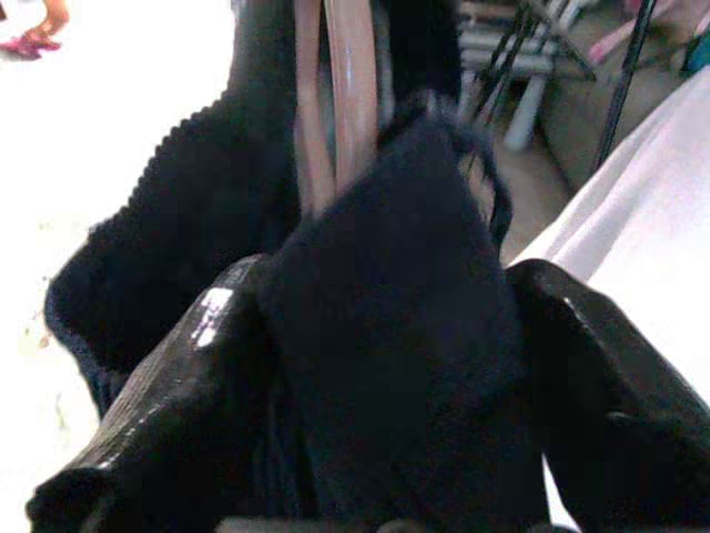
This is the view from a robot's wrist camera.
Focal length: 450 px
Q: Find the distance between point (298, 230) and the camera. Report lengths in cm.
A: About 7.0 centimeters.
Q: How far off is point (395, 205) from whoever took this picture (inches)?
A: 2.8 inches, roughly.
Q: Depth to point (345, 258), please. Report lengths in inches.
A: It's roughly 2.8 inches from the lens.
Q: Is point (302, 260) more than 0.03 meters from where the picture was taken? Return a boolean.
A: True
